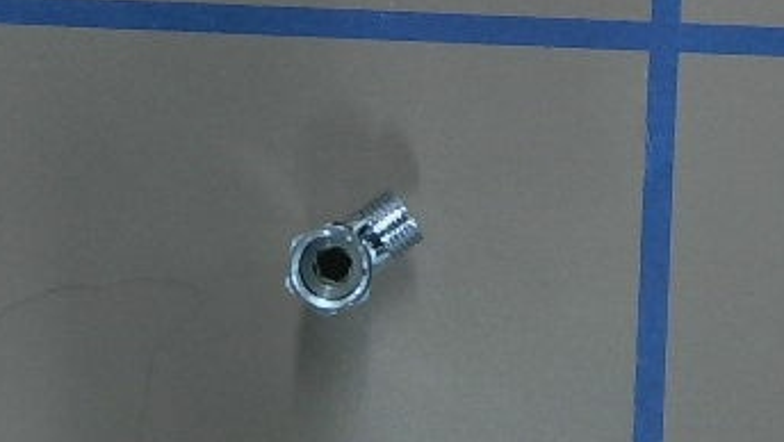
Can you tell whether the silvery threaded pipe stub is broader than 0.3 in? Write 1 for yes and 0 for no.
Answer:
1
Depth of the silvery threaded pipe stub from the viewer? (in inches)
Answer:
around 12.3 in
